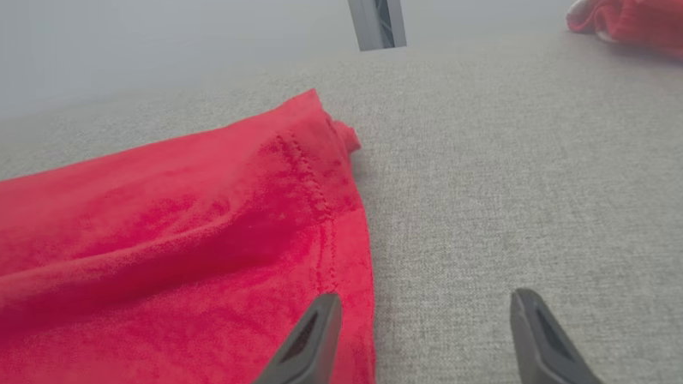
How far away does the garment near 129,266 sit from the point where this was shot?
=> 14.4 centimetres.
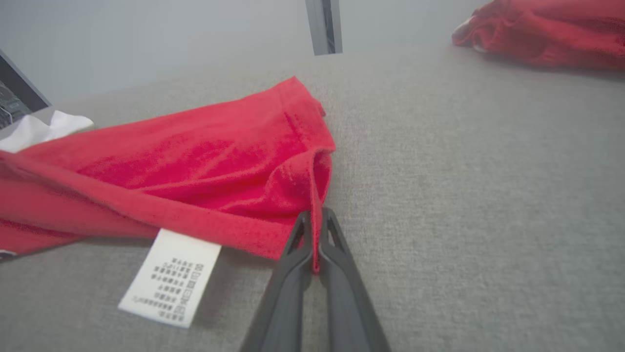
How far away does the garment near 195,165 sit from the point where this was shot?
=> 14.7 centimetres.
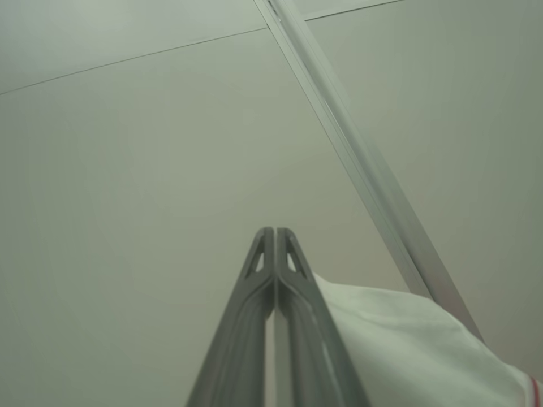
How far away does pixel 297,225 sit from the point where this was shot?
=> 41.3 centimetres.
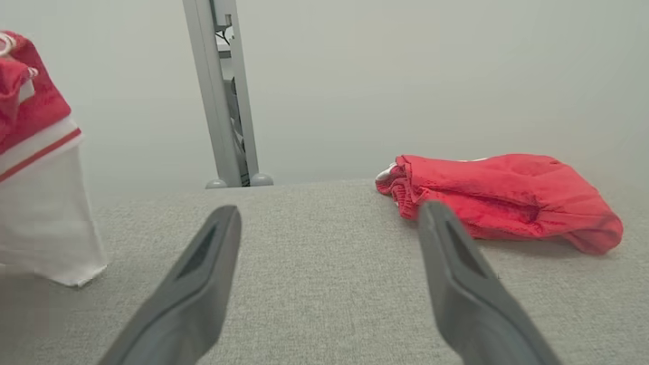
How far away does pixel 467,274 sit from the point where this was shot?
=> 8.1 centimetres.
